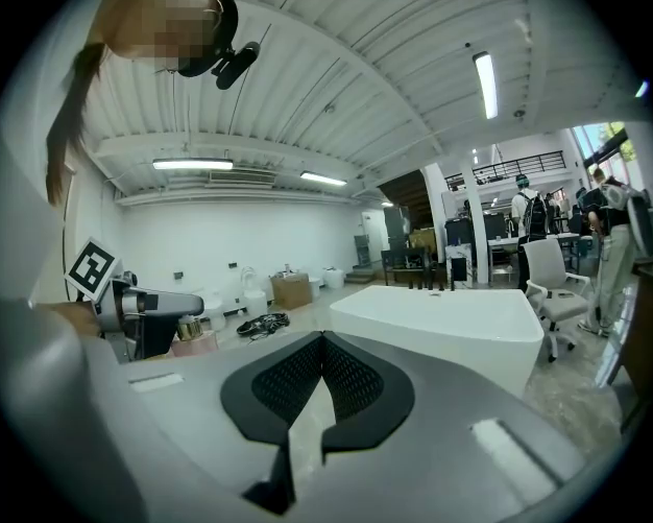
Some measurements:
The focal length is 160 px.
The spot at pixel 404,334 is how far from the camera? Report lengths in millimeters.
841
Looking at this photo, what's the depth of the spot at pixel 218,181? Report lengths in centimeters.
230.6
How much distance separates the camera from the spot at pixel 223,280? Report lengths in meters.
2.930
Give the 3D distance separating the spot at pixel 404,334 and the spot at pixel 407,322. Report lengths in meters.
0.080
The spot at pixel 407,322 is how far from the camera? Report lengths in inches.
34.6
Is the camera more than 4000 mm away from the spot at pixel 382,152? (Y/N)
N
